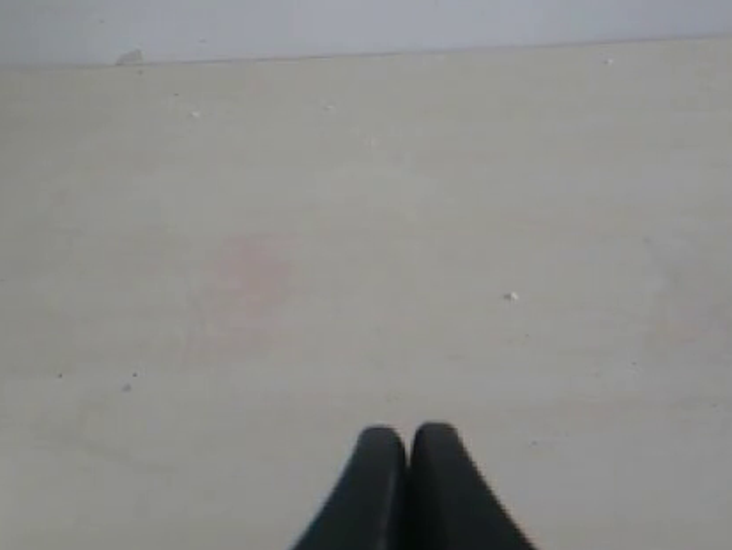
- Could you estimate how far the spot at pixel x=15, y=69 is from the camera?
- Approximately 69.0 cm
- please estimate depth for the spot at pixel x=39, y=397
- Approximately 38.6 cm
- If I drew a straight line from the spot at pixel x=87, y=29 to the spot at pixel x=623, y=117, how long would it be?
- Approximately 40.0 cm
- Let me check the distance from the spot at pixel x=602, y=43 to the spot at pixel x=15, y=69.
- Approximately 45.0 cm
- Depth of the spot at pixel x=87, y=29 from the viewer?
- Approximately 66.6 cm
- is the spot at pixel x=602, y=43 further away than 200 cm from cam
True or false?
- False
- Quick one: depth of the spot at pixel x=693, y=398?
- Approximately 34.7 cm
